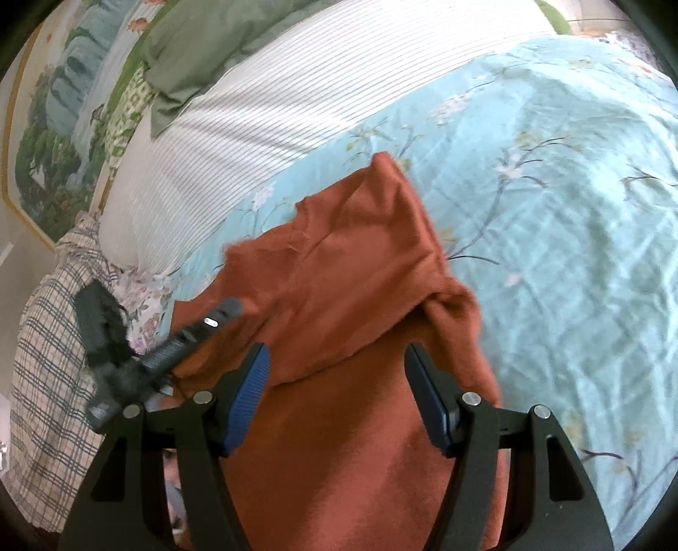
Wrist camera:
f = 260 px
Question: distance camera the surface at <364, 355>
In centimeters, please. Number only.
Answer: 18.2

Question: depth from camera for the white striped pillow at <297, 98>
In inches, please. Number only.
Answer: 16.8

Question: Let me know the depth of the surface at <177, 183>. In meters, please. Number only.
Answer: 0.517

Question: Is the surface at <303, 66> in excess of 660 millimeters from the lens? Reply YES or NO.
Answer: NO

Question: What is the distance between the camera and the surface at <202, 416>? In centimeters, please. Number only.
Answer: 6.3

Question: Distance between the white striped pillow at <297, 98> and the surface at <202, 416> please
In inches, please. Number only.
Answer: 21.4

